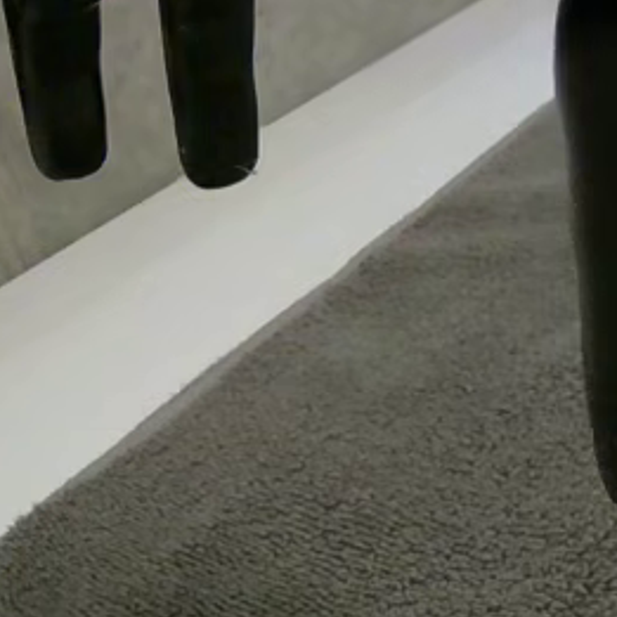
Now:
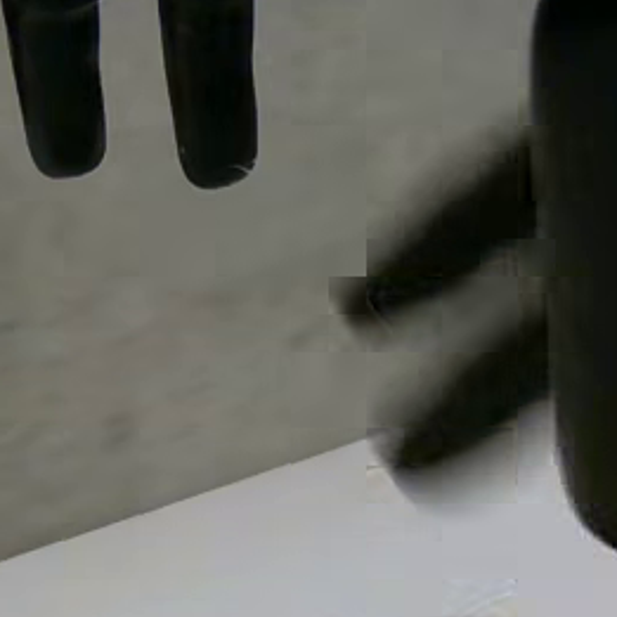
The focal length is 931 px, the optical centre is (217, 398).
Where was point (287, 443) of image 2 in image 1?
[352, 52]
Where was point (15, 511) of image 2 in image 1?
[121, 166]
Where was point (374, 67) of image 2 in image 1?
out of view
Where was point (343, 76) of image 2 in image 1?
out of view
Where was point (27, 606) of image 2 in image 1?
[164, 234]
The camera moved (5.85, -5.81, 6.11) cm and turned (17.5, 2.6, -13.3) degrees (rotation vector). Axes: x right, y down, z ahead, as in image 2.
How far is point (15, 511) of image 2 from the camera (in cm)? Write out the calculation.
Same point in image 1: (121, 166)
Lens distortion: small
Corrected for the turn = (121, 166) rotated by (-17.5, -2.6, 13.3) degrees = (104, 432)
Shift in x = 104 - 15 = 89 px
Pixels from centre = 104 - 217 = -113 px
Depth = (focal length * move right - pixels from centre * move ahead) / shift = (931 * 5.85 - (-113) * 6.11) / 89 = (5446.35 - (-690.43)) / 89 = 6136.78 / 89 = 69.0 cm
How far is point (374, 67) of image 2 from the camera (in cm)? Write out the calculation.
Same point in image 1: out of view, so can't triangulate
Depth by eye ~ 88.0 cm
